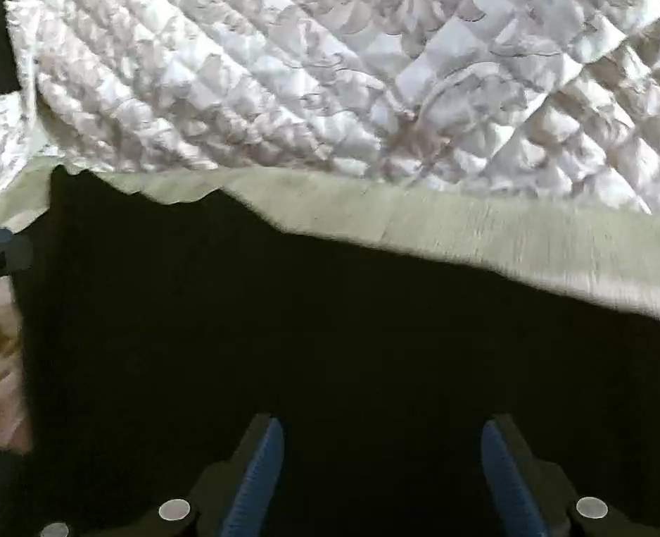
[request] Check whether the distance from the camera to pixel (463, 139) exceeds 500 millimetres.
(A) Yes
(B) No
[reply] (B)
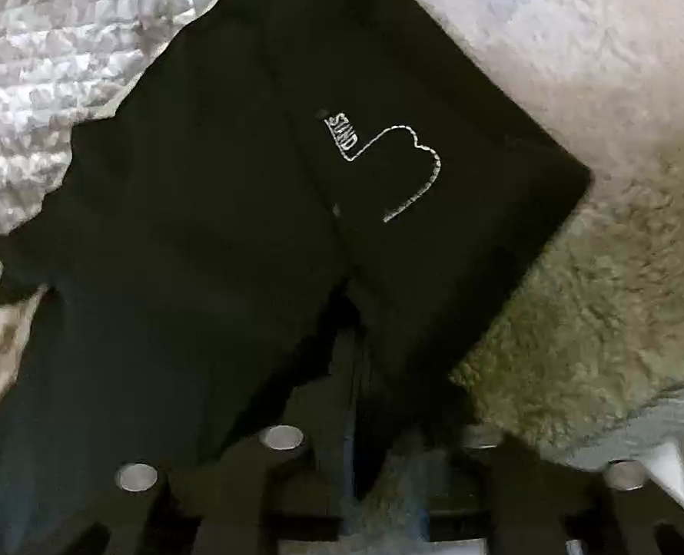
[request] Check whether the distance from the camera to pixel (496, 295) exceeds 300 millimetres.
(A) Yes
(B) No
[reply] (B)
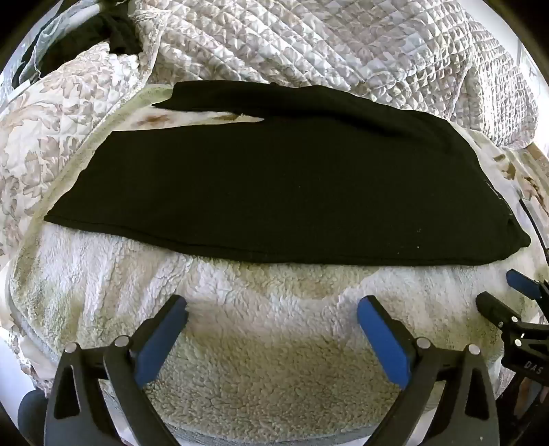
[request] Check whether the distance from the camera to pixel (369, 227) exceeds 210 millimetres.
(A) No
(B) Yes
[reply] (A)
